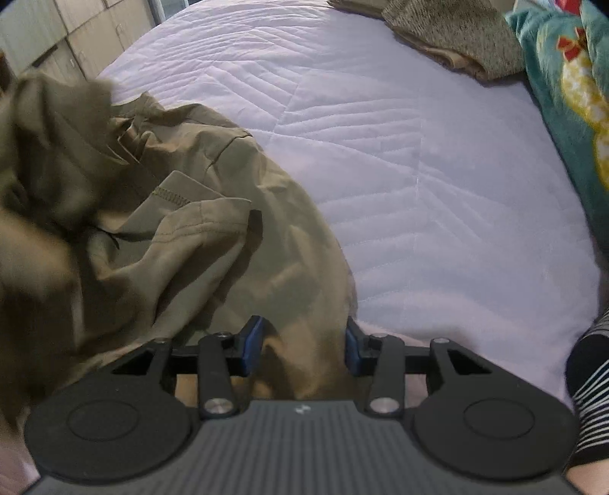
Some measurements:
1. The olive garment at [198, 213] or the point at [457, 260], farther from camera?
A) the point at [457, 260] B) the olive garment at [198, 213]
A)
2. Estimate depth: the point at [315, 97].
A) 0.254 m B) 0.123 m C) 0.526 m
A)
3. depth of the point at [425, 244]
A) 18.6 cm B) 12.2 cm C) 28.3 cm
A)
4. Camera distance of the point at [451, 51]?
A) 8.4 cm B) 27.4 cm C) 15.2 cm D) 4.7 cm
B)
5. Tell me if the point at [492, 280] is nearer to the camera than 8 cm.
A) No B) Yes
A)
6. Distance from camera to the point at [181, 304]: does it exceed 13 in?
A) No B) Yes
A)
